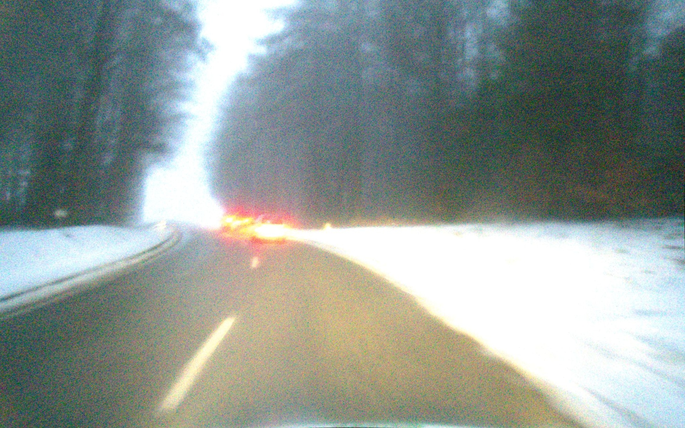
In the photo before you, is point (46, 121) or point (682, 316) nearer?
point (682, 316)

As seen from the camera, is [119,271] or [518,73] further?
[518,73]

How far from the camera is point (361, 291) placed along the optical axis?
1082cm

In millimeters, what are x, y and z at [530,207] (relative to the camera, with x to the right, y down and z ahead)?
(5336, -95, 16855)

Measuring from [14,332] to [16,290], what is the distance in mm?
3611

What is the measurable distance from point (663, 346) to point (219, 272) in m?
10.2

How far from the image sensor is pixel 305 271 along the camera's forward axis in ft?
47.8

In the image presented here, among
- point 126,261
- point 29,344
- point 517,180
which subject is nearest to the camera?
point 29,344

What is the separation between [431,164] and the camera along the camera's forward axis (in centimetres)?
2751

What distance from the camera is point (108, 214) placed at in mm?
40894

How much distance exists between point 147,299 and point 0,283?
8.82 feet

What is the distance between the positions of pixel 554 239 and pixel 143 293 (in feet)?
29.2

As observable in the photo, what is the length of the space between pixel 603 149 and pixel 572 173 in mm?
1108

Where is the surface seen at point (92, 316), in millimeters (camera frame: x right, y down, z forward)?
(-3571, 1415, 8064)

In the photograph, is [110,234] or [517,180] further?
[110,234]

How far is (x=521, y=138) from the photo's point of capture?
1822cm

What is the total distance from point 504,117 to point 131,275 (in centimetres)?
1303

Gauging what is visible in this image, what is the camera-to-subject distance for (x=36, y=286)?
10.3m

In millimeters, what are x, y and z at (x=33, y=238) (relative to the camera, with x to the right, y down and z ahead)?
(-8004, 677, 14661)

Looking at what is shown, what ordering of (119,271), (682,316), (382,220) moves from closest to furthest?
(682,316), (119,271), (382,220)

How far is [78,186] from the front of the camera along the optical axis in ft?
93.9

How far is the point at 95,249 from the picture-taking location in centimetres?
1750

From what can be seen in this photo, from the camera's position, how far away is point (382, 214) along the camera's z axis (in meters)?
34.5
